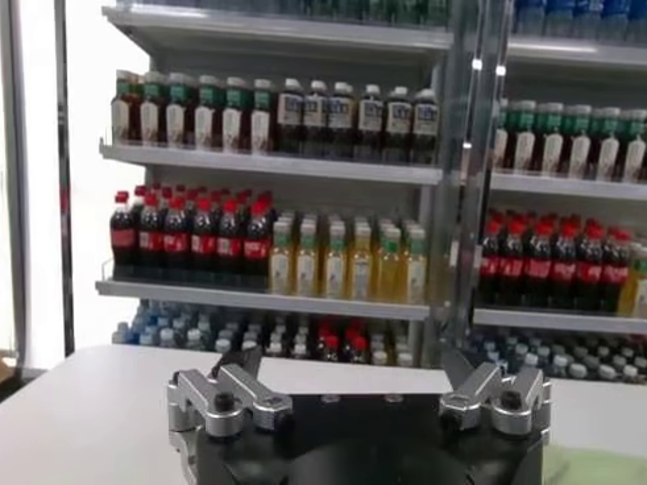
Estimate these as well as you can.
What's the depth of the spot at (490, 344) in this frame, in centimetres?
The depth is 129.4 centimetres.

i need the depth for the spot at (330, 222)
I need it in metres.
About 1.259 metres from the camera.

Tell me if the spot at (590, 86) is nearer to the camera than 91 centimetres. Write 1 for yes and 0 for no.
0

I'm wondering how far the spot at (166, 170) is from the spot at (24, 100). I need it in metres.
~0.774 metres

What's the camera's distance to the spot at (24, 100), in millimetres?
1720 millimetres or so.

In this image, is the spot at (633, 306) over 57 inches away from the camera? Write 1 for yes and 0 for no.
0

